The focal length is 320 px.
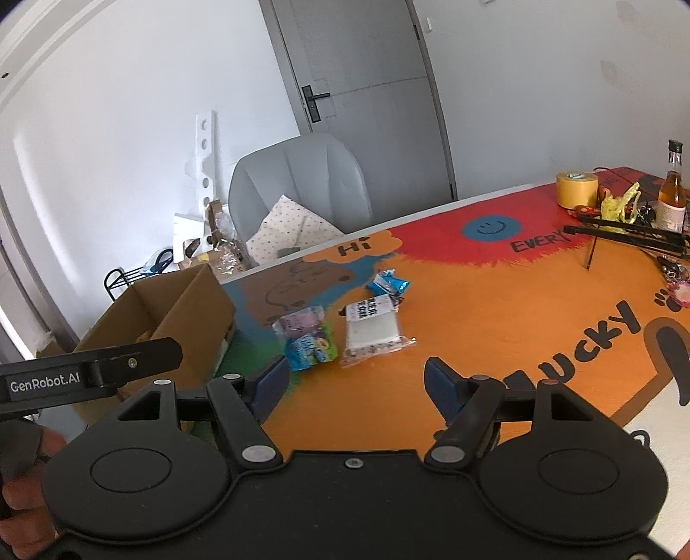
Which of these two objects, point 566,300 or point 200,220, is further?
point 200,220

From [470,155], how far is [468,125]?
18.4 centimetres

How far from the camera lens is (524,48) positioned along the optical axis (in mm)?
802

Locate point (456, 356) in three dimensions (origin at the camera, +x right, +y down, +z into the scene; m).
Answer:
(0.094, 0.066, 0.282)

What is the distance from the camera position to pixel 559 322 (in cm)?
27.3

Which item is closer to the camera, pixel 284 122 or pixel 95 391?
pixel 95 391

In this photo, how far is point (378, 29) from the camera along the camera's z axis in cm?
148.4

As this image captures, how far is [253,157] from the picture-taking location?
3.526 ft

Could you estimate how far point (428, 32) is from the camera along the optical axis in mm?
1427

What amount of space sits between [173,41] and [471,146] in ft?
6.34

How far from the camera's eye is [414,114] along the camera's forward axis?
178.7cm

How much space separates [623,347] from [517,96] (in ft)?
3.93

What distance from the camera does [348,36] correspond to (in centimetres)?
148.9

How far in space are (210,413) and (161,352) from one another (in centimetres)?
10.2

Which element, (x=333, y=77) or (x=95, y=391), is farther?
(x=333, y=77)

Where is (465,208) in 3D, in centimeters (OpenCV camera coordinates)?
(20.3, -14.0, 55.6)

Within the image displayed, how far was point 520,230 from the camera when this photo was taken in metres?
0.44

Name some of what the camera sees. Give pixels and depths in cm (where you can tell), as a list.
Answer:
- black stand (625, 232): 34.3 cm
- white block (370, 329): 31.3 cm
- blue-green packet (310, 350): 31.2 cm
- pale purple packet (298, 320): 35.1 cm
- small glass bottle (670, 194)
- yellow tape roll (575, 189): 42.4 cm
